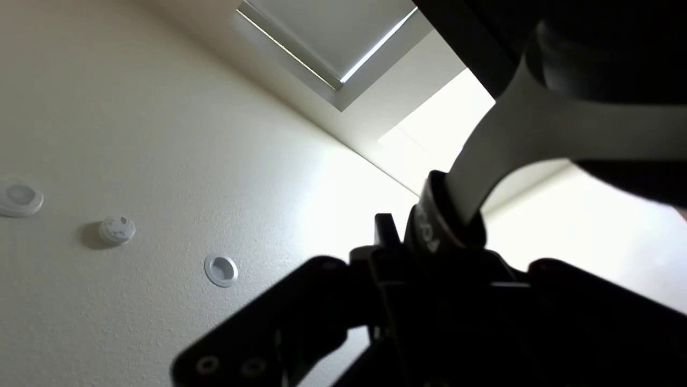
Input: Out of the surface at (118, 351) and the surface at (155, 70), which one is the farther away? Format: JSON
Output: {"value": "surface at (155, 70)"}
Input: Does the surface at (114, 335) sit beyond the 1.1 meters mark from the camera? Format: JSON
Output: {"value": true}
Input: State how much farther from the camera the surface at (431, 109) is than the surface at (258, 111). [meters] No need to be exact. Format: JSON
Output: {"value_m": 0.7}
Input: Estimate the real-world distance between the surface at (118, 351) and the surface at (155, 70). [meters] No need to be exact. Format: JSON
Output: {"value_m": 1.8}
